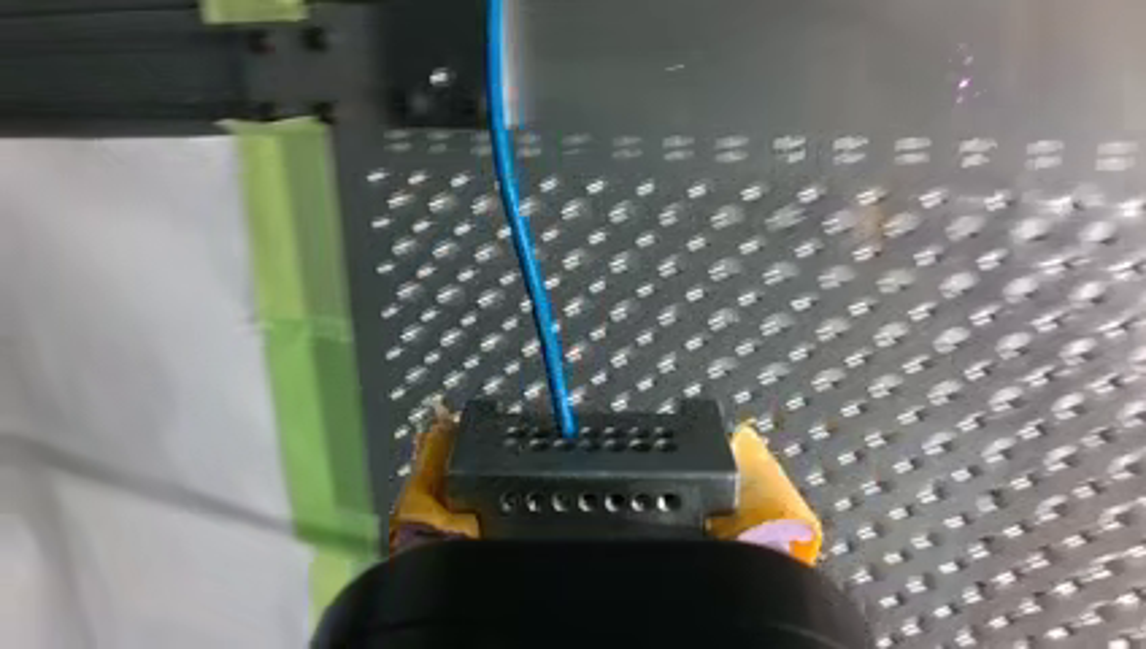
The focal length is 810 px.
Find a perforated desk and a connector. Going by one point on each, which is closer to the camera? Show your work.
Perforated desk: pixel (947, 312), depth ≈ 28.6 cm
Connector: pixel (590, 458), depth ≈ 11.5 cm
Depths: 11.5 < 28.6
Closer to the camera: connector
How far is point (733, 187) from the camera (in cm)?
29.8
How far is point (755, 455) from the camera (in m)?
0.12
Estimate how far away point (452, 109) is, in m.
0.32
